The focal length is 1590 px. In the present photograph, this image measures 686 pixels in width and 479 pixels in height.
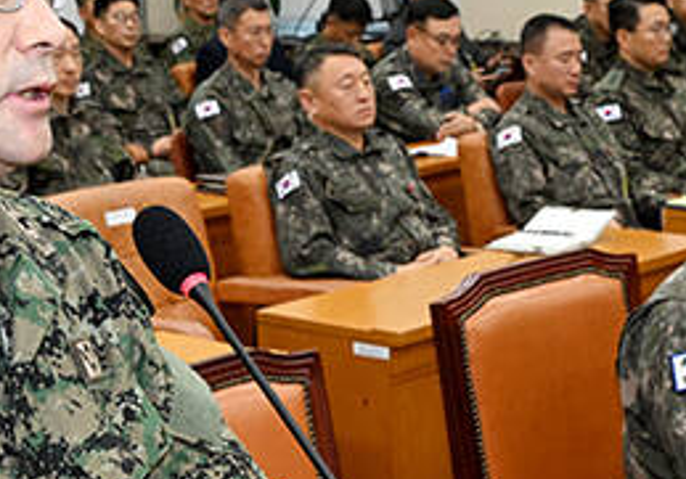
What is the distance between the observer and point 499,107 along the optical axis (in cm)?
734

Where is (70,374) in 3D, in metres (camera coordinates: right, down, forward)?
(-0.20, 0.10, 1.19)

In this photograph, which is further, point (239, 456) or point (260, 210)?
point (260, 210)

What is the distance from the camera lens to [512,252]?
3.87 meters

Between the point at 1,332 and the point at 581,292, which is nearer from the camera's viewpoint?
the point at 1,332

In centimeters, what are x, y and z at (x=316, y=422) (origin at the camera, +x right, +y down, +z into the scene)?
(-3, 22, 190)

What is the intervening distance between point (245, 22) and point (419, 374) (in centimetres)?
372

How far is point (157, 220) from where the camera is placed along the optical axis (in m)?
1.25

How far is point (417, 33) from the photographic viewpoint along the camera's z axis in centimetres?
706

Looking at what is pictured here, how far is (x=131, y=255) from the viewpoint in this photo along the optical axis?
3667mm

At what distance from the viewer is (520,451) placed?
2.19m

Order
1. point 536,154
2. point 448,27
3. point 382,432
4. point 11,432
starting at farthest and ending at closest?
point 448,27
point 536,154
point 382,432
point 11,432

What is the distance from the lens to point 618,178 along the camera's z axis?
5422 millimetres

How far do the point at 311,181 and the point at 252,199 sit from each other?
28 centimetres

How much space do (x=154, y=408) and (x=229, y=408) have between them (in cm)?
56

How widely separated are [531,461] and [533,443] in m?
0.03

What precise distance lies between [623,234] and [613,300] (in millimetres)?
1697

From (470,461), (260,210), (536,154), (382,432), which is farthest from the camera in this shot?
(536,154)

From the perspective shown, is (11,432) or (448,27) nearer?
(11,432)

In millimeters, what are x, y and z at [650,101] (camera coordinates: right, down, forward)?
(1163, -520, 6047)

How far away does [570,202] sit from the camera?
5.18 metres

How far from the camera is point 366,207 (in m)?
4.62

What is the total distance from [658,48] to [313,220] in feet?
7.18
